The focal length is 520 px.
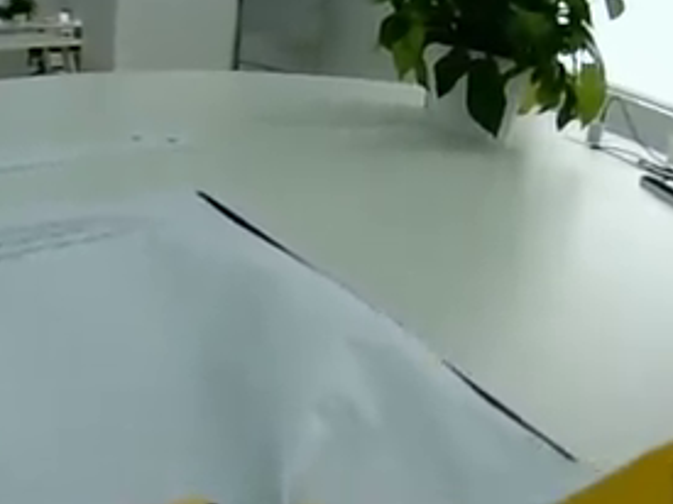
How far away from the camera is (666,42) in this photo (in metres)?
1.711

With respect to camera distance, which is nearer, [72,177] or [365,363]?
[365,363]

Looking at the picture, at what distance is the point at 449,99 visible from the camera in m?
0.702

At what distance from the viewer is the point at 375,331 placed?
0.193 m

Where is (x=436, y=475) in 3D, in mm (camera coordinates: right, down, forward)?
(30, 61, 132)

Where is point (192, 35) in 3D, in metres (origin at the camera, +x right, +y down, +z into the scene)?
(-0.758, -1.208, 2.587)

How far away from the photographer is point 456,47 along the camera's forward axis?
64.1 centimetres

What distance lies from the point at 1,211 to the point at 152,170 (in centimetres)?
12.9

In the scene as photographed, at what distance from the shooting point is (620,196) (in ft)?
1.992

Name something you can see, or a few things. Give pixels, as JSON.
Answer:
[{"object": "potted plant", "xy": [493, 18]}]

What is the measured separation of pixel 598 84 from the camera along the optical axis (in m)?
0.679

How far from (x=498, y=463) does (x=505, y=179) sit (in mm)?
439

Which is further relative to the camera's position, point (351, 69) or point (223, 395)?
point (351, 69)

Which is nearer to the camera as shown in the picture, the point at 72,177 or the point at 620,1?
the point at 72,177

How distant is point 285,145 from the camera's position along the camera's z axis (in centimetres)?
49.5

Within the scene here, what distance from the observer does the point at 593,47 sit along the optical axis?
63.8 cm

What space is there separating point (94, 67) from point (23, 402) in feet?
9.527

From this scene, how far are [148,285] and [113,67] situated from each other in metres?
2.603
